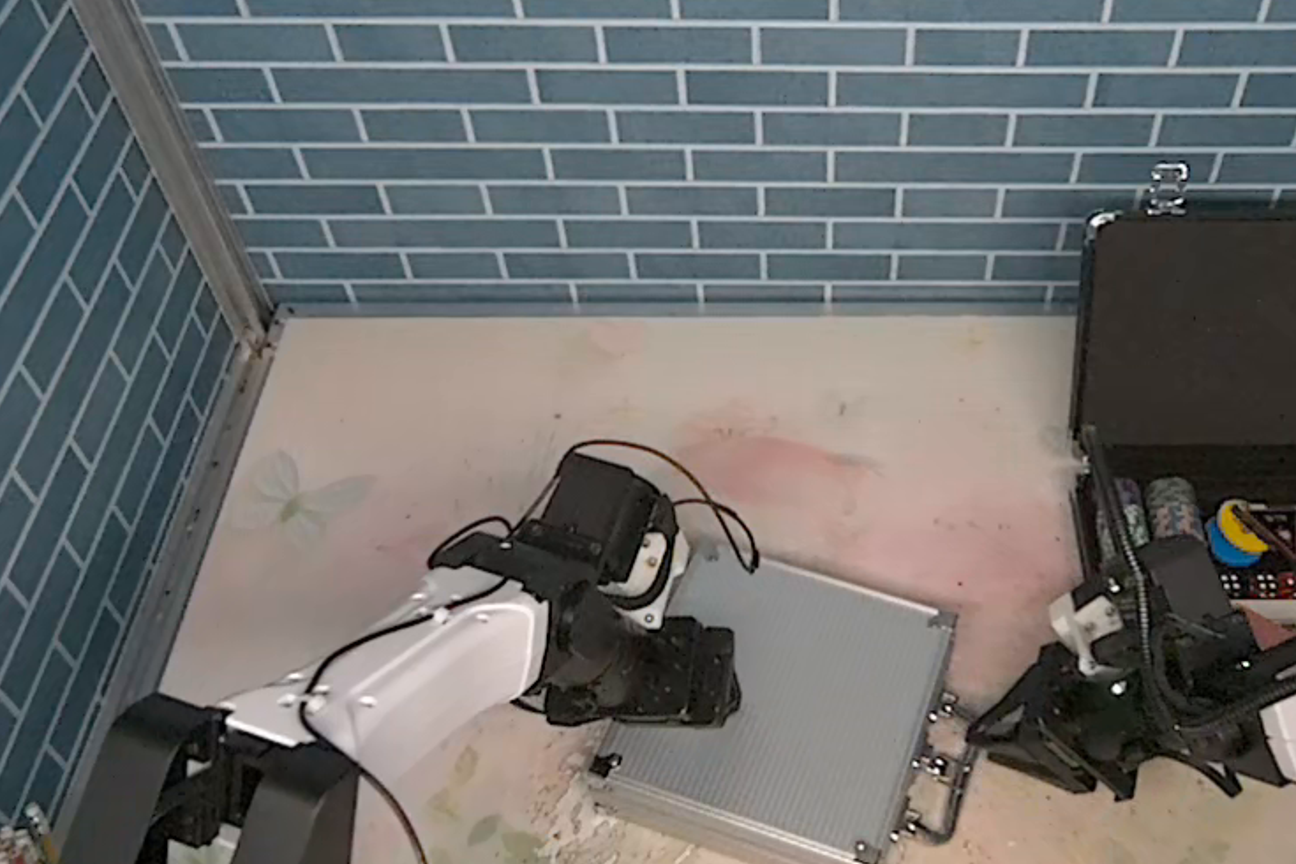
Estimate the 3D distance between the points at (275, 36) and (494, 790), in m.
0.617
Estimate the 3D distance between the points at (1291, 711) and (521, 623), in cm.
39.0
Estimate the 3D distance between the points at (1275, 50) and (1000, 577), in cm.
48.3
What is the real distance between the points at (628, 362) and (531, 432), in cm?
11.7
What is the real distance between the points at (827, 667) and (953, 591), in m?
0.158
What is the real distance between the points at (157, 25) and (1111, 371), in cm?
81.1
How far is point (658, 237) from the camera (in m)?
1.209
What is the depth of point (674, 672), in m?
0.822
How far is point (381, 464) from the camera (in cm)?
112.1
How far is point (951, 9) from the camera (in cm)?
102.3
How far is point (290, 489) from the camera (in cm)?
110.2
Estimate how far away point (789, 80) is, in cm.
107.6
